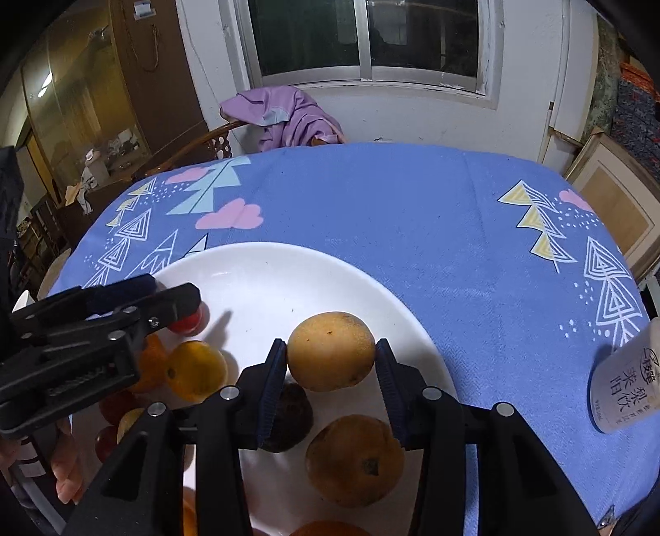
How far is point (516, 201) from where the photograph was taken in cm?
22.7

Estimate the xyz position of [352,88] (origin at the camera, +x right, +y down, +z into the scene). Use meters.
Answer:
(0.091, -0.821, 0.854)

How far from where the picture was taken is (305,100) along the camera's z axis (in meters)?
0.687

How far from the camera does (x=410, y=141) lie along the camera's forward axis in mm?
971

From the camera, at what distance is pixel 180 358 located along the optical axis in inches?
4.52

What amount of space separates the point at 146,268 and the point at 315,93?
3.463 feet

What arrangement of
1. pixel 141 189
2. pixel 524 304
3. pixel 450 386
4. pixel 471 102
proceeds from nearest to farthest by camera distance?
pixel 450 386
pixel 524 304
pixel 141 189
pixel 471 102

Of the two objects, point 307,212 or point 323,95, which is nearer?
point 307,212

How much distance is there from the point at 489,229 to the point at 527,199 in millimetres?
97

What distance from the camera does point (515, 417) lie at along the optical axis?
0.189ft

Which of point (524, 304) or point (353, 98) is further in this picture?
point (353, 98)

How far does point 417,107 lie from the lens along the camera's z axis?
840 mm

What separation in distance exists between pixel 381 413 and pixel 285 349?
0.062 meters

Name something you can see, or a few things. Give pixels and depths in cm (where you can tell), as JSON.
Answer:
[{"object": "drink can", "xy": [623, 388]}, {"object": "dark fruit", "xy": [289, 417], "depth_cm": 10.9}, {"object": "blue tablecloth", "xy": [412, 206], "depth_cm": 23.3}, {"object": "tan round fruit", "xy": [331, 350], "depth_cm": 10.8}, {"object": "plate", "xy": [267, 272], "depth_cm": 16.8}]

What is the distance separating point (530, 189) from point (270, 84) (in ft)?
4.059

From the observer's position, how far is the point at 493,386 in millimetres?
127

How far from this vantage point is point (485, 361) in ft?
0.453

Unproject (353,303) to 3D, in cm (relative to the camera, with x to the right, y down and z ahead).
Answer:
(1.3, 1.3, 14.5)
